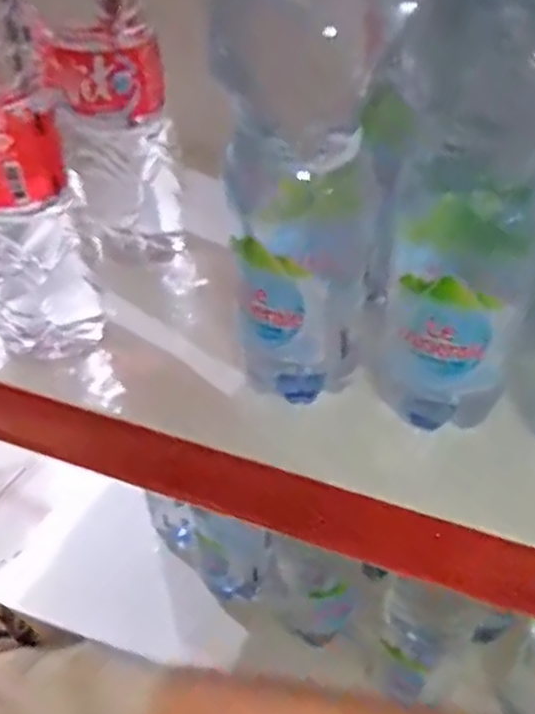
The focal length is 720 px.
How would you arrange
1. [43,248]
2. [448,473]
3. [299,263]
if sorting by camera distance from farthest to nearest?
1. [448,473]
2. [43,248]
3. [299,263]

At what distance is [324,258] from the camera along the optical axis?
1.106 ft

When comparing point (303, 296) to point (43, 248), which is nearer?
point (303, 296)

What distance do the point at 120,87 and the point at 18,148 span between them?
0.088 meters

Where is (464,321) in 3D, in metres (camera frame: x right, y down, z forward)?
(0.088, -0.015, 0.321)

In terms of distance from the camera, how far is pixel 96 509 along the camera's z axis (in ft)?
2.242

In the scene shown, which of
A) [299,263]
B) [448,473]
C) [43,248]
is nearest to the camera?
[299,263]

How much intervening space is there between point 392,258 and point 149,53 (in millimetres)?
189

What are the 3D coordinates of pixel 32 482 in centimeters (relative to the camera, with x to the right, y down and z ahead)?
(-41.4, 23.0, 133.5)

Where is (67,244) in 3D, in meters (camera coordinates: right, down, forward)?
(-0.102, -0.056, 0.411)

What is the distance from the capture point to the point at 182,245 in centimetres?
50.4

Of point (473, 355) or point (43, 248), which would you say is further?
point (43, 248)

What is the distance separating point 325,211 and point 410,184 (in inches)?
1.52

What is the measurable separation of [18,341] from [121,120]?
0.135 m

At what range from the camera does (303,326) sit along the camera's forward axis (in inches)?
13.72

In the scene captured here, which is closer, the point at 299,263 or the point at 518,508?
the point at 299,263

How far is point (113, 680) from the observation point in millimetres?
269

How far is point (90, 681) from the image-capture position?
0.267 m

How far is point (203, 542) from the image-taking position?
57.4cm

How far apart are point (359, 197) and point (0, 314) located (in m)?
0.224

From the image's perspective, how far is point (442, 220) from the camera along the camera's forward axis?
334 millimetres

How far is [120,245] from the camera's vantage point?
0.473m

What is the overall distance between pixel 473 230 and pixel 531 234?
0.090 ft
